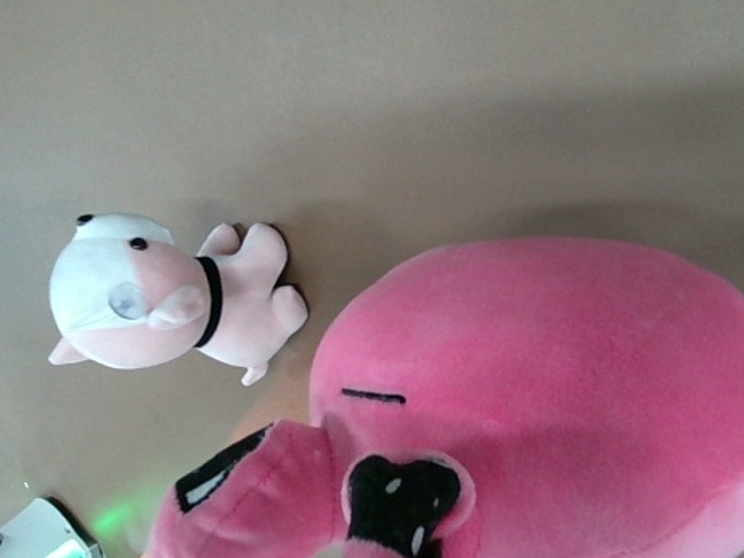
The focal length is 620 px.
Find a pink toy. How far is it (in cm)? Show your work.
Position in the image: (134, 301)
Opposite edges: (50, 290), (306, 308)
Size in pixels = sqrt((306 - 50)^2 + (308 - 290)^2) = 257 px
Real size: about 18.9 cm
Distance from the camera = focal length * real size / size in pixels = 620 * 18.9 / 257 = 45.6 cm
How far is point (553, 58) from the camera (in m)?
0.35
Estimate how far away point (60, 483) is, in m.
1.03
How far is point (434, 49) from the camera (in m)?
0.39
